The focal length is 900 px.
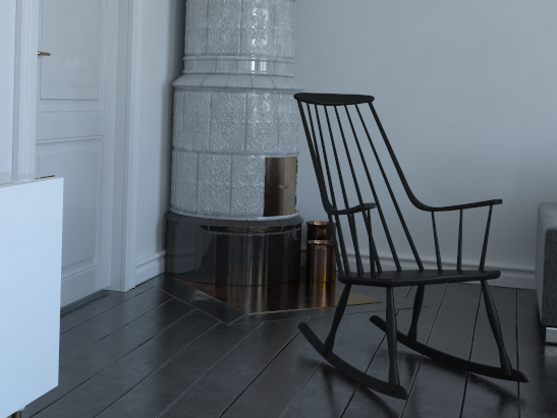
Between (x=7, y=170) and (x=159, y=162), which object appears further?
(x=159, y=162)

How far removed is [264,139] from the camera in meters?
4.64

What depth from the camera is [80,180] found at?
158 inches

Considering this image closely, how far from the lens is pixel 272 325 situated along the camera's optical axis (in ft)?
12.9

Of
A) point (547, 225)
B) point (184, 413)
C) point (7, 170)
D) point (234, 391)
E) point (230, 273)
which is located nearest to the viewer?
point (184, 413)

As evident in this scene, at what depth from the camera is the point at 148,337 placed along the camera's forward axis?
3629 mm

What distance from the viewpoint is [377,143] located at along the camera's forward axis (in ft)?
16.7

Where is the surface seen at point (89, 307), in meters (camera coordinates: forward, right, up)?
(4.05, -0.86, -0.45)

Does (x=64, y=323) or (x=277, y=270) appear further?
(x=277, y=270)

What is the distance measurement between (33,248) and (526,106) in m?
3.24

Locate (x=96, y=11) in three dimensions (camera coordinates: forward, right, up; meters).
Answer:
(4.02, -0.84, 0.91)

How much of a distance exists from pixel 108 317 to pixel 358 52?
2.15 meters

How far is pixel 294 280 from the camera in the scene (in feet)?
16.0

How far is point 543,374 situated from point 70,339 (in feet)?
5.84

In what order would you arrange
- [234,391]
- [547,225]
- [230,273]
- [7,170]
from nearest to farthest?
[234,391], [7,170], [547,225], [230,273]

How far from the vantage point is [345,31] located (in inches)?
200

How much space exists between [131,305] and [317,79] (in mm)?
1794

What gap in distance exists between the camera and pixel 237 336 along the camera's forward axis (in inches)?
147

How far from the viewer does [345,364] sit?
330 cm

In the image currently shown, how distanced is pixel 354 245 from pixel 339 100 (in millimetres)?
792

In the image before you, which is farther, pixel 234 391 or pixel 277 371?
pixel 277 371

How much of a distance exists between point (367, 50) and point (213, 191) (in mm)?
1228

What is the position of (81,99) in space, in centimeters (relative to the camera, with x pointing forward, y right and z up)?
(395, -88, 49)
